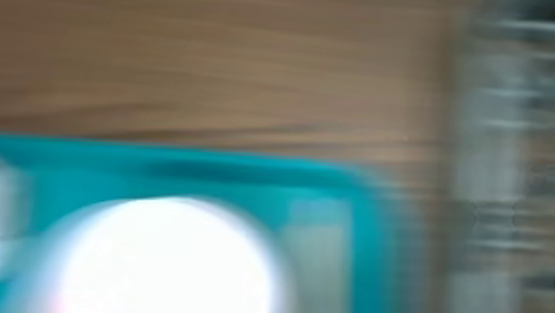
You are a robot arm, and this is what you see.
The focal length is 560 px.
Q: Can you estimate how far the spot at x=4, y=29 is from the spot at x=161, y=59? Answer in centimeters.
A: 9.8
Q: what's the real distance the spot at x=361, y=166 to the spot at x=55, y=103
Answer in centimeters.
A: 18.9
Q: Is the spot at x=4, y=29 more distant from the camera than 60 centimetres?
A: Nope.
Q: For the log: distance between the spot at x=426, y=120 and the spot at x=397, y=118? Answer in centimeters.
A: 1.8
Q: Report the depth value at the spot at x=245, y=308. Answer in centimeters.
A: 32.0
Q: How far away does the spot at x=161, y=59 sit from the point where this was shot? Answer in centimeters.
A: 36.0
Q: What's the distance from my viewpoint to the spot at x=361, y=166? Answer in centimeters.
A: 33.4
